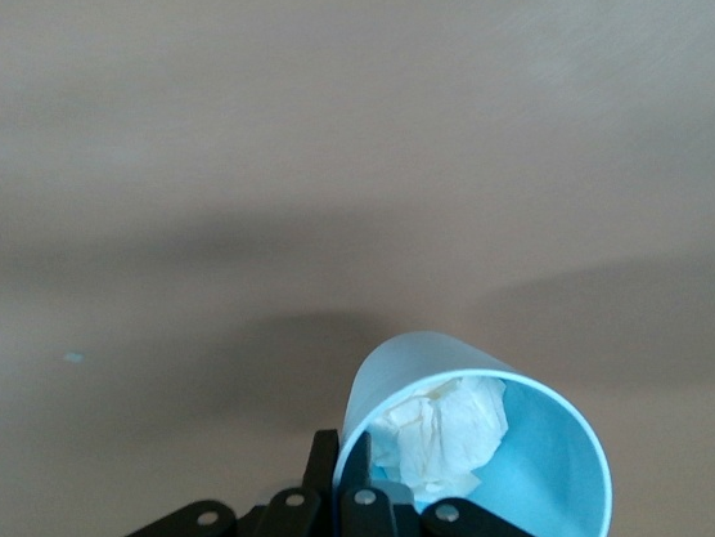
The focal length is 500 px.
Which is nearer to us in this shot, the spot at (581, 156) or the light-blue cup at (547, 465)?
The light-blue cup at (547, 465)
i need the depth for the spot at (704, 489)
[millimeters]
About 284 mm
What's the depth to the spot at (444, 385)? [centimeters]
About 18.3 cm
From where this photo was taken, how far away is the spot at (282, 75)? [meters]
About 0.258 m
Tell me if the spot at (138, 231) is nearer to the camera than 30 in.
Yep
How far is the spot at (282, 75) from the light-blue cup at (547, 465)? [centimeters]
About 21.7 cm
